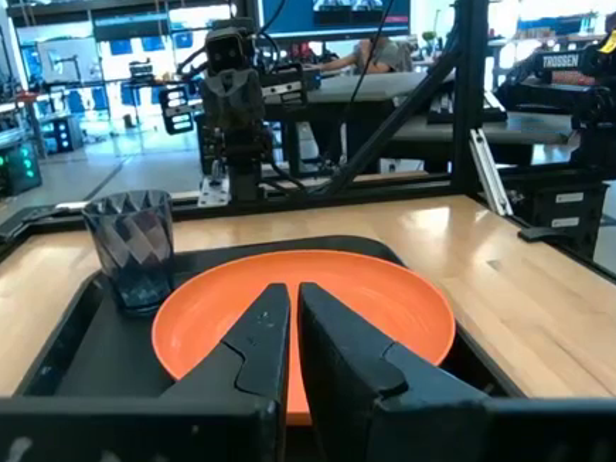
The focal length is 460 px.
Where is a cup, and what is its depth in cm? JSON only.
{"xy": [128, 217], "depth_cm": 45.2}
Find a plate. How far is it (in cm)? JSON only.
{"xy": [392, 296], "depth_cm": 43.4}
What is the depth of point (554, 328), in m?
0.392
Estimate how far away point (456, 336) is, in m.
0.361
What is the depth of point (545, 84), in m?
0.841
